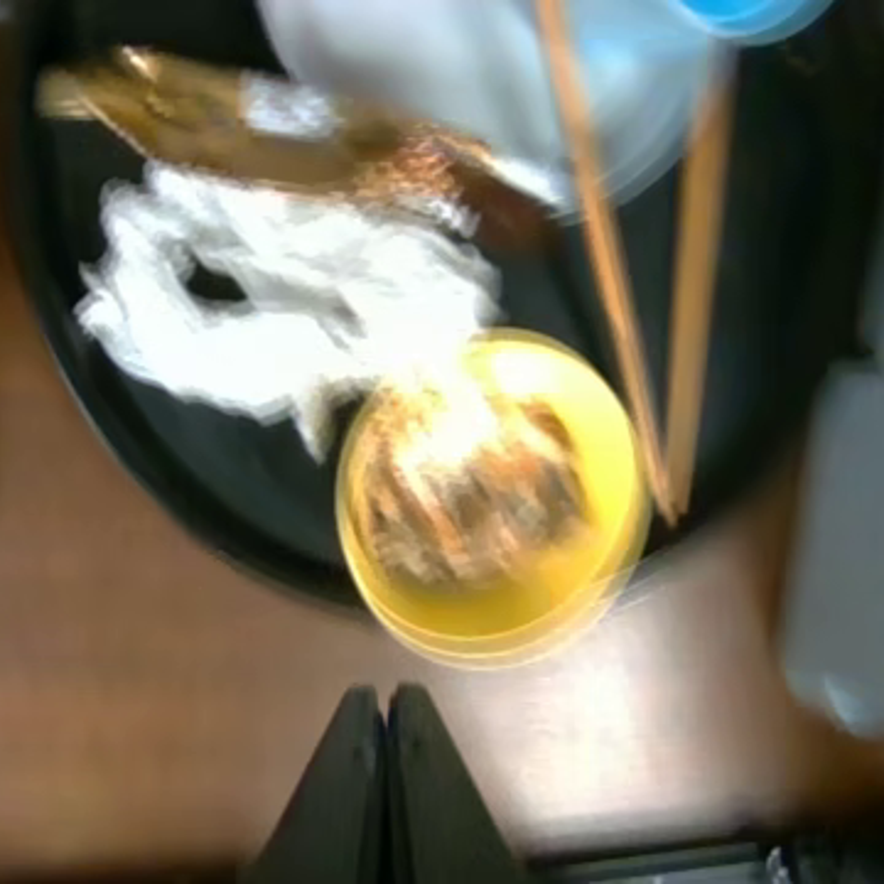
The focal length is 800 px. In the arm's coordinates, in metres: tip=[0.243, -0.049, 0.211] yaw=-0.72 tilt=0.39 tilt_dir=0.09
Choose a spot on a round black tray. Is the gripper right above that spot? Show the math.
Round black tray: at (227, 467)
Spot straight below the gripper: (234, 434)
Gap right in the image ~ -0.004 m
Gap up in the image ~ -0.013 m
Image right, in the arm's axes = (cos(yaw), sin(yaw)) = (cos(-0.72), sin(-0.72)) = (0.752, -0.659)
Image up, in the arm's axes = (-sin(yaw), cos(yaw)) = (0.659, 0.752)
Move = gap right * image right + gap up * image up = -0.004 * (0.752, -0.659) + (-0.013) * (0.659, 0.752) = (-0.012, -0.007) m
Target = tip + move = (0.243, -0.049) + (-0.012, -0.007) = (0.231, -0.056) m
Length of the move = sqrt((-0.012)**2 + (-0.007)**2) = 0.014 m
Lined up (within 0.02 m)? 0.014 < 0.02, so yes
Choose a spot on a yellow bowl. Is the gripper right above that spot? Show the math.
Yellow bowl: at (499, 617)
Spot straight below the gripper: (234, 434)
Gap right in the image ~ 0.101 m
Gap up in the image ~ -0.075 m
Image right, in the arm's axes = (cos(yaw), sin(yaw)) = (cos(-0.72), sin(-0.72)) = (0.752, -0.659)
Image up, in the arm's axes = (-sin(yaw), cos(yaw)) = (0.659, 0.752)
Move = gap right * image right + gap up * image up = 0.101 * (0.752, -0.659) + (-0.075) * (0.659, 0.752) = (0.027, -0.123) m
Target = tip + move = (0.243, -0.049) + (0.027, -0.123) = (0.270, -0.172) m
Length of the move = sqrt(0.027**2 + (-0.123)**2) = 0.126 m
Lined up (within 0.02 m)? 0.126 >= 0.02, so no
